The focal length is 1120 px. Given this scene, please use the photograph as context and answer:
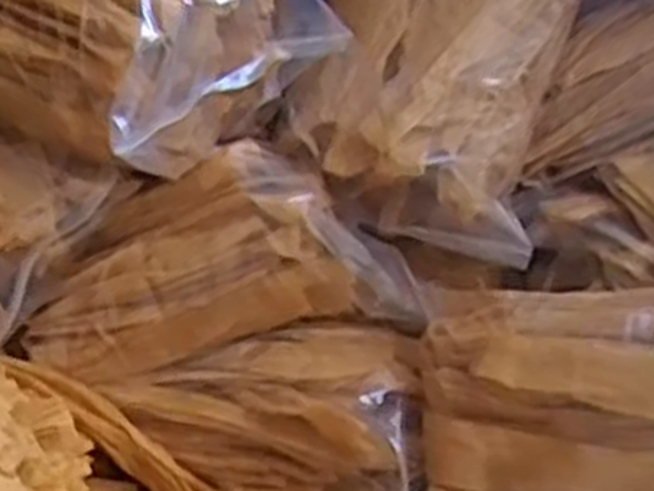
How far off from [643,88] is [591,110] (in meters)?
0.062

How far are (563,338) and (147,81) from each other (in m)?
0.479

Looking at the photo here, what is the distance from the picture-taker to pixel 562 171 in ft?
4.413

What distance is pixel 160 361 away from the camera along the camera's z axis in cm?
123.8

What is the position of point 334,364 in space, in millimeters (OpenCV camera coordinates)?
(6, 125, 1182)

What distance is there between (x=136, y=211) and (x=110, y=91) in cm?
18.4

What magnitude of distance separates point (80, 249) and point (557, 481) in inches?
23.51

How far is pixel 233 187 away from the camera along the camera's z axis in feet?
4.057

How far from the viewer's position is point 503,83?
1.272m

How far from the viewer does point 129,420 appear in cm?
116.2

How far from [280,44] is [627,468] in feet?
2.122

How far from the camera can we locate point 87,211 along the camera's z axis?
4.062 feet

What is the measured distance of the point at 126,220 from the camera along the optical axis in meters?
1.270

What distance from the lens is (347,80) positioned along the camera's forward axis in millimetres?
1286

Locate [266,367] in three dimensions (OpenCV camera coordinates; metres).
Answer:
(-0.065, 0.128, 1.179)

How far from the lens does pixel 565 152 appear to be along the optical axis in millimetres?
1347

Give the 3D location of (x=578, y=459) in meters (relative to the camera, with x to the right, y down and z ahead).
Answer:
(0.218, 0.189, 1.013)
